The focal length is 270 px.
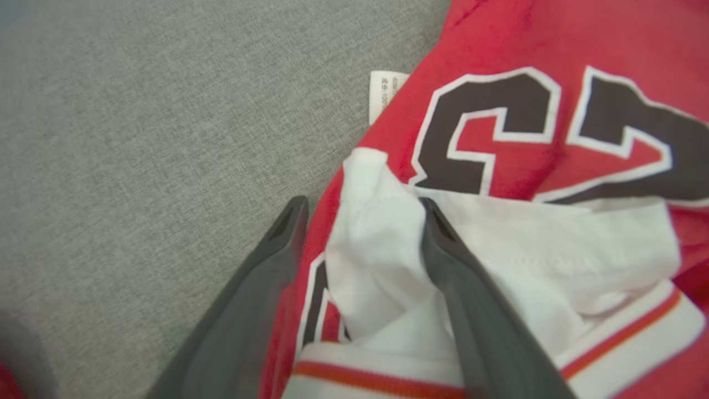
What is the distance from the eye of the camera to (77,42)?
5.17 inches

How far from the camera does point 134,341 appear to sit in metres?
0.103

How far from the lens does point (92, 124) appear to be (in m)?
0.119

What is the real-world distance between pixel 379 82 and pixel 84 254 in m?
0.145

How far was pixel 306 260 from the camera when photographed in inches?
3.97

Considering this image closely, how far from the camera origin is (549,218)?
0.075m

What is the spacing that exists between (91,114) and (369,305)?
150mm

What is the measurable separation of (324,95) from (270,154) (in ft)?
0.116

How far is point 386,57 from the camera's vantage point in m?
0.124

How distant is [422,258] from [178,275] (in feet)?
0.314

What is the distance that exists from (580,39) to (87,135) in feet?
0.662

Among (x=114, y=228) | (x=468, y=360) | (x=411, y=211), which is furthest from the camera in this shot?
(x=114, y=228)

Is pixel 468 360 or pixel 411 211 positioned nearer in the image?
pixel 468 360

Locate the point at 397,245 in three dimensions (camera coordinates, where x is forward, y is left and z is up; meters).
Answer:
(0.085, -0.014, -0.017)

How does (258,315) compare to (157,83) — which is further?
(157,83)

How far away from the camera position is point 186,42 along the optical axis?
0.419ft

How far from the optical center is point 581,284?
2.86 inches

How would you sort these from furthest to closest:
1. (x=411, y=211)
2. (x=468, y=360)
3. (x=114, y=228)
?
(x=114, y=228), (x=411, y=211), (x=468, y=360)

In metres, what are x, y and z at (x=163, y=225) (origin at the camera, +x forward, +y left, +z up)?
(0.111, 0.079, -0.015)

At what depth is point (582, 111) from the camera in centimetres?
8.1

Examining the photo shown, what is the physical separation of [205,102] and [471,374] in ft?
0.452

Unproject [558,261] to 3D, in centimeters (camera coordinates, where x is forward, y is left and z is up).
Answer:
(7.3, -5.7, -2.0)

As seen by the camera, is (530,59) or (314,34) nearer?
(530,59)
